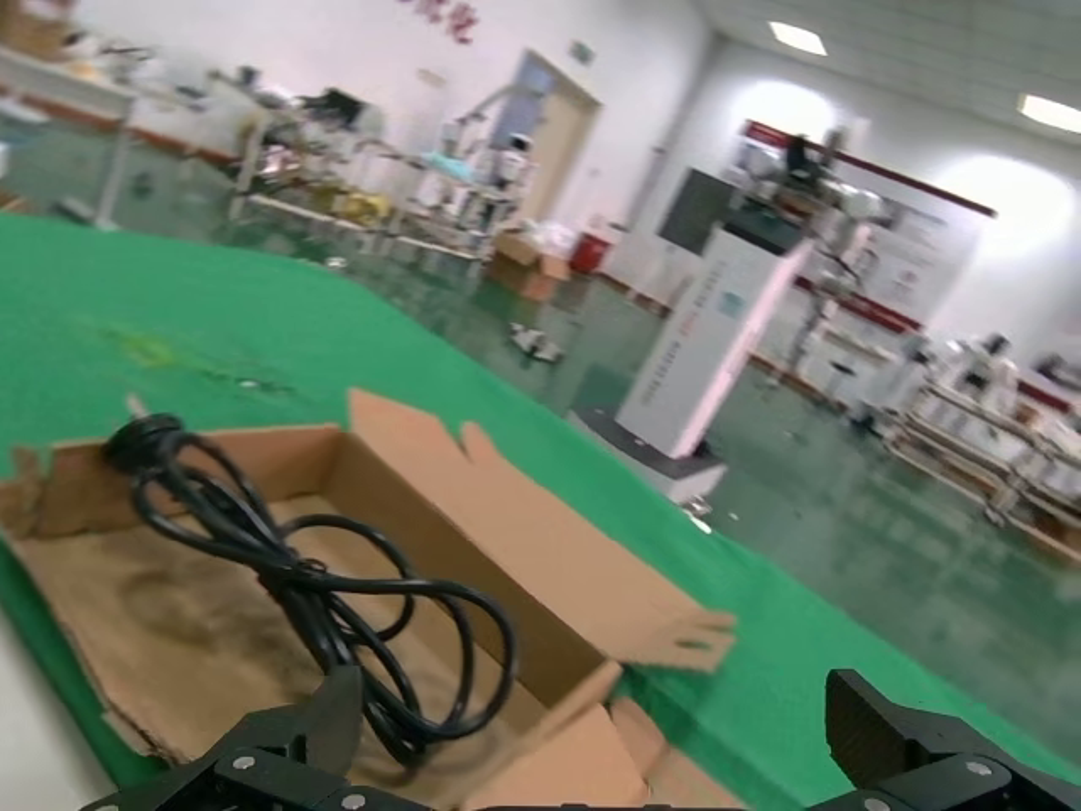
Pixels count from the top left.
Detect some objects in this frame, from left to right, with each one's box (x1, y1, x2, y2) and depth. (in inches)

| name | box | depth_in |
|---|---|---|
| open cardboard box | [0, 392, 735, 808] | 12.0 |
| black power cable | [105, 416, 517, 767] | 12.5 |
| white robot | [439, 84, 546, 161] | 233.5 |
| brown cardboard box | [463, 698, 745, 811] | 12.8 |
| white robot | [478, 133, 535, 193] | 233.2 |
| brown cardboard box | [486, 233, 571, 302] | 219.4 |
| black monitor | [659, 169, 735, 257] | 248.0 |
| whiteboard | [723, 122, 995, 328] | 230.9 |
| white robot | [772, 184, 882, 384] | 99.4 |
| white robot | [927, 335, 1019, 438] | 222.9 |

